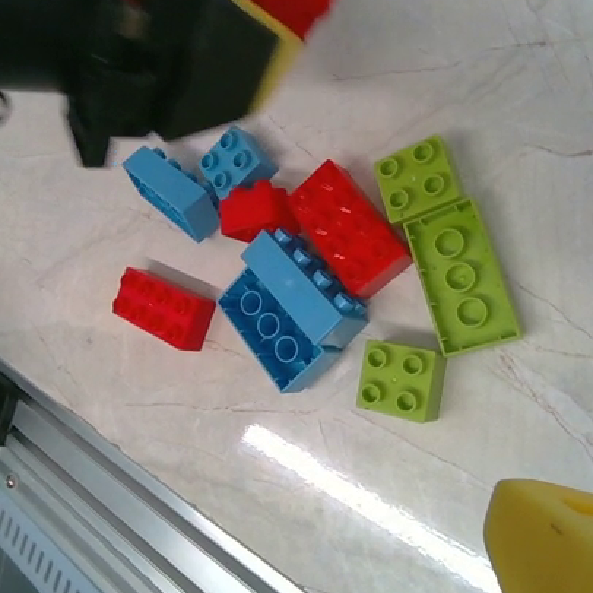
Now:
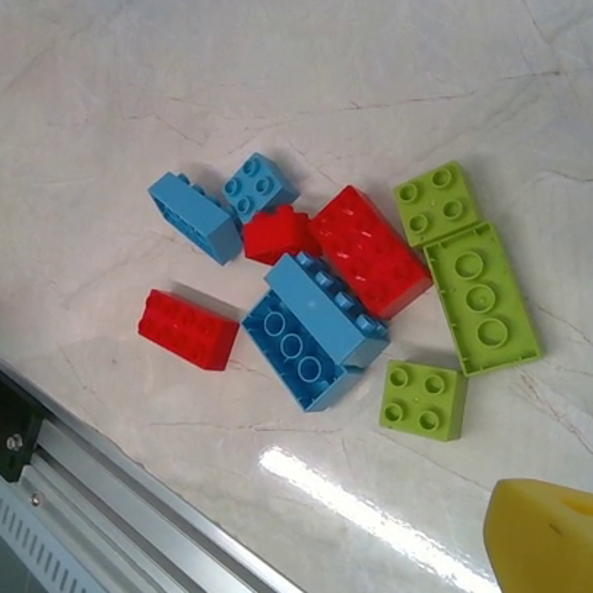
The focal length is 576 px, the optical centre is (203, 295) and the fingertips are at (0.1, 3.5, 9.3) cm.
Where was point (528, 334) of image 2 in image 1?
[508, 313]
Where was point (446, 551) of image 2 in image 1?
[422, 532]
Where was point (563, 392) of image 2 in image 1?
[541, 372]
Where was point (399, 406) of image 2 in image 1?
[376, 387]
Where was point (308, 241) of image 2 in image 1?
[286, 218]
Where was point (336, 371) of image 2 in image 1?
[314, 351]
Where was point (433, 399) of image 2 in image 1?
[410, 380]
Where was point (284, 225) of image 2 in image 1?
[261, 201]
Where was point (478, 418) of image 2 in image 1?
[456, 399]
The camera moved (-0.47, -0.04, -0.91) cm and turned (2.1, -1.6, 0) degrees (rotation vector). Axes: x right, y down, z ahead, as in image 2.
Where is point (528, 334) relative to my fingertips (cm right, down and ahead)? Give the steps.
Same point in image 1: (508, 313)
Lens distortion: small
Corrected for the turn = (508, 313) rotated by (-2.1, 1.6, 0) degrees = (529, 335)
Shift in x = 529 - 528 = 1 px, too small to triangulate
Estimated depth ≈ 24.1 cm
Right of the camera = (x - centre x) * depth / focal length = (528 - 203) * 24.1 / 576 = 13.6 cm
Down from the camera = (y - centre y) * depth / focal length = (334 - 295) * 24.1 / 576 = 1.6 cm
Offset = (right, down, depth) - fingertips = (13.6, 1.6, 24.1) - (0.1, 3.5, 9.3) = (13.5, -1.9, 14.8) cm
Between the fingers? no
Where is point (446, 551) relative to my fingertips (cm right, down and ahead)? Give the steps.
Same point in image 1: (422, 532)
Lens distortion: small
Corrected for the turn = (422, 532) rotated by (-2.1, 1.6, 0) degrees = (444, 560)
Shift in y = 560 - 551 = 9 px, too small to triangulate
Estimated depth ≈ 25.9 cm
Right of the camera = (x - centre x) * depth / focal length = (446 - 203) * 25.9 / 576 = 10.9 cm
Down from the camera = (y - centre y) * depth / focal length = (551 - 295) * 25.9 / 576 = 11.5 cm
Offset = (right, down, depth) - fingertips = (10.9, 11.5, 25.9) - (0.1, 3.5, 9.3) = (10.8, 8.0, 16.6) cm
Between the fingers? no
